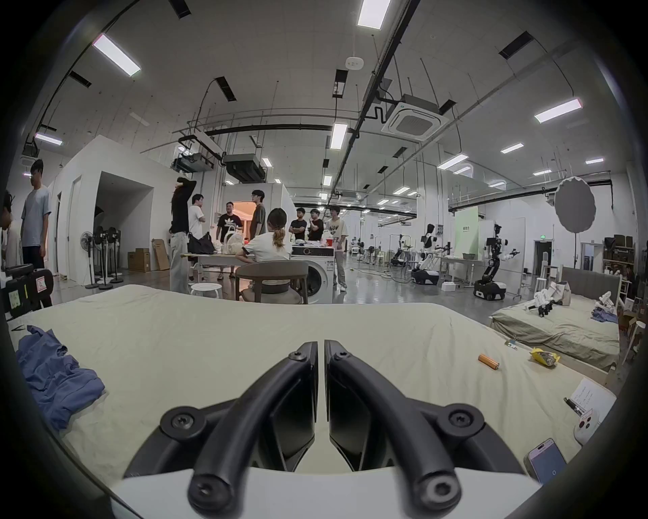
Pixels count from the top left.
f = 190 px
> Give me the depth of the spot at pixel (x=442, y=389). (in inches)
12.2 in
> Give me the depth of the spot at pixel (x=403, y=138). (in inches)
246.1 in
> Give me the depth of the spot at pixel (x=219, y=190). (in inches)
242.3 in
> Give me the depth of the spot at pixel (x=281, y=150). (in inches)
296.1 in
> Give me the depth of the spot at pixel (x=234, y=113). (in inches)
183.6 in
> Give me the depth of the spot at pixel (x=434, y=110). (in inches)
94.4 in
